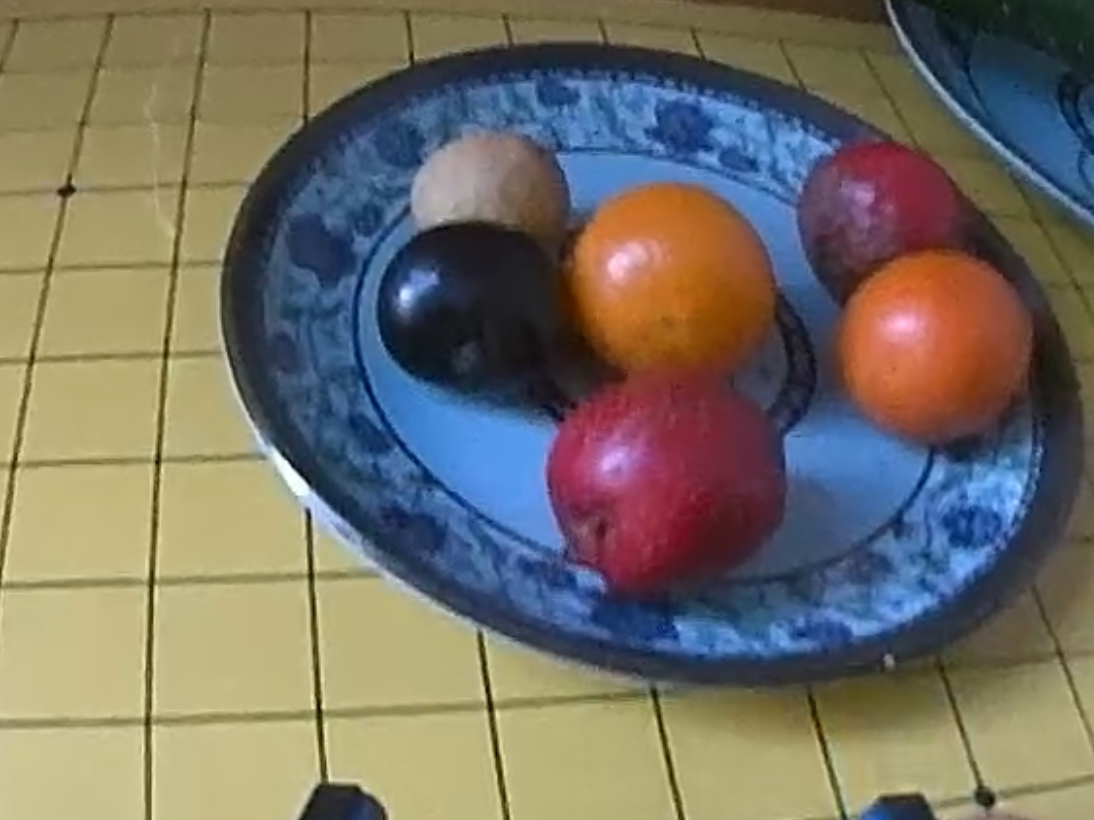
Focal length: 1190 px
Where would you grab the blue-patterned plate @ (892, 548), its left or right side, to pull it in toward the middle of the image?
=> left
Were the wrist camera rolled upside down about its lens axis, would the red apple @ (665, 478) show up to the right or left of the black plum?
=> left
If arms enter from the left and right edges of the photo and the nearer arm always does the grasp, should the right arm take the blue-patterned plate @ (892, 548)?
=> yes
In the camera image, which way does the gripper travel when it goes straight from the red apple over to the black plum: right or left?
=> left
